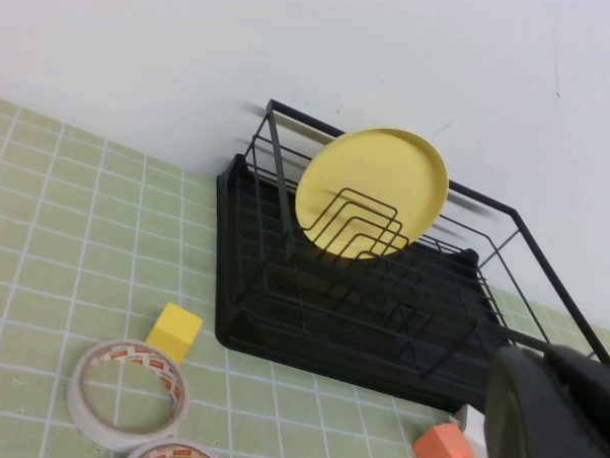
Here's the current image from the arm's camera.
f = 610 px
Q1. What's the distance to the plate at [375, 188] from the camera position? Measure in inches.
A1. 30.3

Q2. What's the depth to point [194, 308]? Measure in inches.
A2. 23.6

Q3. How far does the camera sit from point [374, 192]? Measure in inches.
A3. 30.4

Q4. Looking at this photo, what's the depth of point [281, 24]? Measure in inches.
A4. 28.2

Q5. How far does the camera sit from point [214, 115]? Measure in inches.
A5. 30.2

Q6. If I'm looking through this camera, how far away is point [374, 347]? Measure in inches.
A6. 27.1

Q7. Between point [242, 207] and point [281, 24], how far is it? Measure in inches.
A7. 8.5

